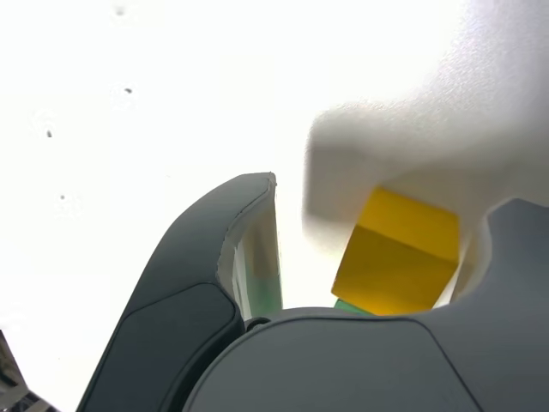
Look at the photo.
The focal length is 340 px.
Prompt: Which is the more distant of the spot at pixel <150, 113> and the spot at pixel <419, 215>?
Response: It would be the spot at pixel <150, 113>.

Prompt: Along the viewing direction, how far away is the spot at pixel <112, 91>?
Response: It's 212 mm away.

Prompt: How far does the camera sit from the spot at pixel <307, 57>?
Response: Maybe 151 mm.

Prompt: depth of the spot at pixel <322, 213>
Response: 184 mm, roughly.

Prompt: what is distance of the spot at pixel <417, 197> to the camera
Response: I'd estimate 157 mm.

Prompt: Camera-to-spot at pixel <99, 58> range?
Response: I'd say 205 mm.

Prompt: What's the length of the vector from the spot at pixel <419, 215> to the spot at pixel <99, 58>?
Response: Around 204 mm.

